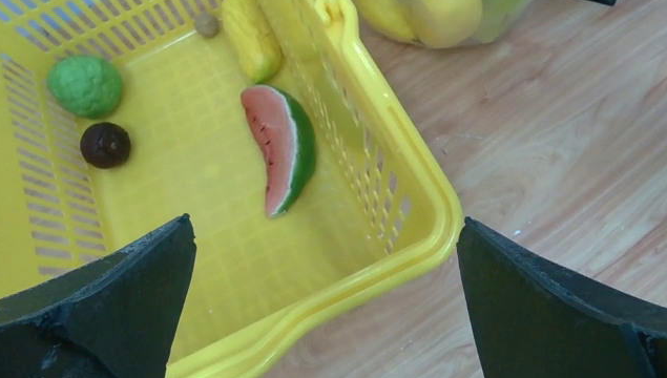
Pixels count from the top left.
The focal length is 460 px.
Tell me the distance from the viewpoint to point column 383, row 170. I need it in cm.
Estimated at 26.2 centimetres.
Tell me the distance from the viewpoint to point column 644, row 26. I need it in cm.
Estimated at 46.7 centimetres.
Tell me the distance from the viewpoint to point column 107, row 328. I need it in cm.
Estimated at 9.0 centimetres.
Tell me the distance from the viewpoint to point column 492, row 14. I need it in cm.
Estimated at 43.1 centimetres.
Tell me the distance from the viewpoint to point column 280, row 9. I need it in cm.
Estimated at 36.5 centimetres.
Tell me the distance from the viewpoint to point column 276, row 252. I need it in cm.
Estimated at 45.1 centimetres.
